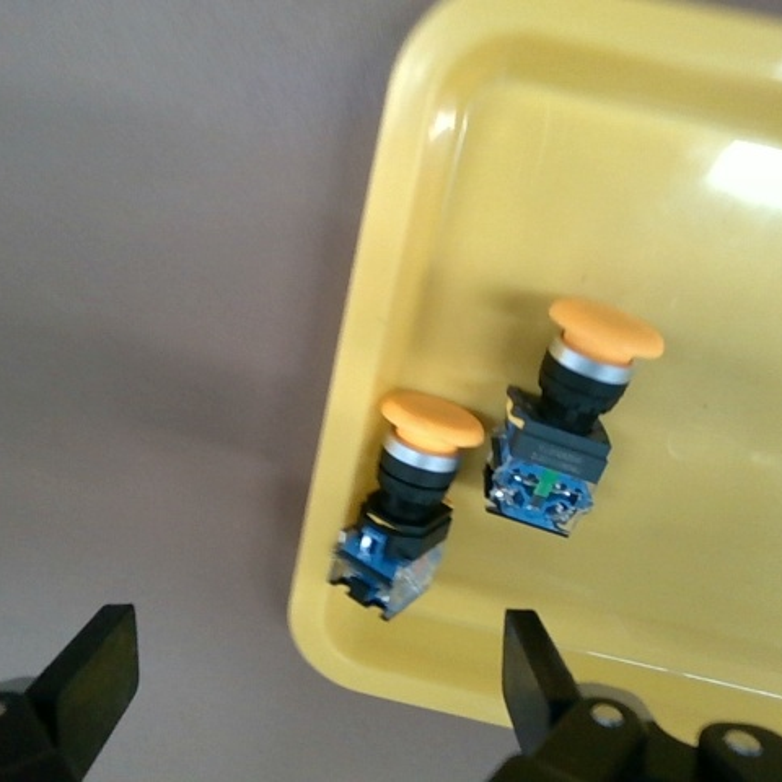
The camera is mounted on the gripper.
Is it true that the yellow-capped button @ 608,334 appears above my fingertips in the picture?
yes
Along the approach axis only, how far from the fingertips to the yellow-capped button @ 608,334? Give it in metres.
~0.048 m
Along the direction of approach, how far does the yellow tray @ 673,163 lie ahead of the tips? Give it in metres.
~0.060 m
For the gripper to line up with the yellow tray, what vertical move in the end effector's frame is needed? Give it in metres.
up 0.130 m
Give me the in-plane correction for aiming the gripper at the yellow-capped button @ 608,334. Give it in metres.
right 0.089 m / up 0.074 m
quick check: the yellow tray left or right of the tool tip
right
